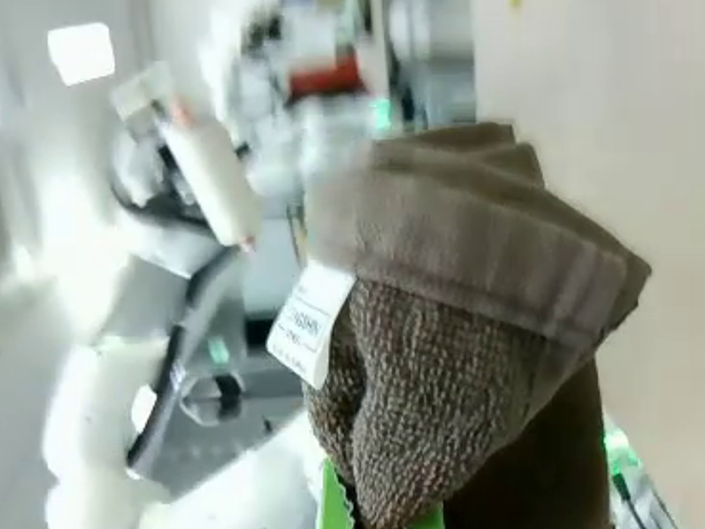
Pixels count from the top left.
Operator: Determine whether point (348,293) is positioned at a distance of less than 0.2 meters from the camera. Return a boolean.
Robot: True
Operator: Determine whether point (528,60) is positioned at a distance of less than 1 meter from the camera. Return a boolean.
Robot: True
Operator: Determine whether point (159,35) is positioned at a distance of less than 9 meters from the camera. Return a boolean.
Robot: True
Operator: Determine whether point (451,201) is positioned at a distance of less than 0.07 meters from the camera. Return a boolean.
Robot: False
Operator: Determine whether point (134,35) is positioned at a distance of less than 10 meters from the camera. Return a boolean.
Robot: True
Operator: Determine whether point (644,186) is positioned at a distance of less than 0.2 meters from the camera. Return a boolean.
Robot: False
